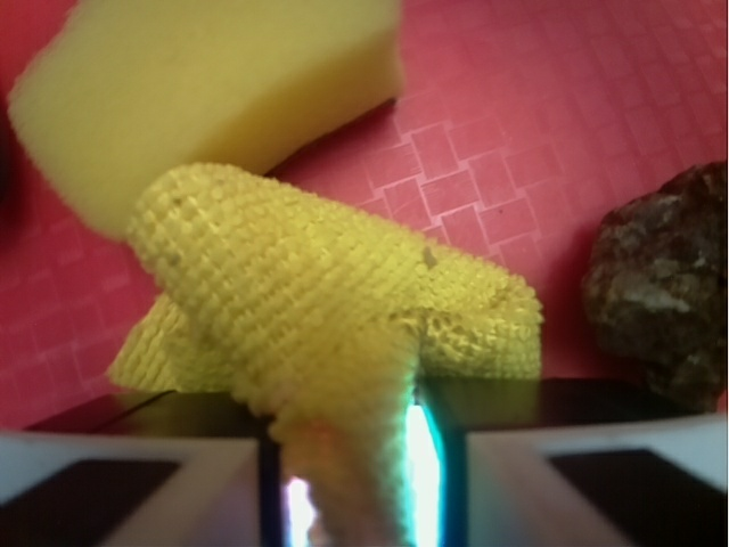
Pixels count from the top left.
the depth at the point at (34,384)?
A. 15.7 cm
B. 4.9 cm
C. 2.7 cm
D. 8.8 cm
D
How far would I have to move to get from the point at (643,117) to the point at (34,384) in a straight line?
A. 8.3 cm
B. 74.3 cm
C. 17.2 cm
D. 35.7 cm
C
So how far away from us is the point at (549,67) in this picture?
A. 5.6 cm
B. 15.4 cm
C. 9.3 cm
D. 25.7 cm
C
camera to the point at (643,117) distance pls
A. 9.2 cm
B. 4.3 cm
A
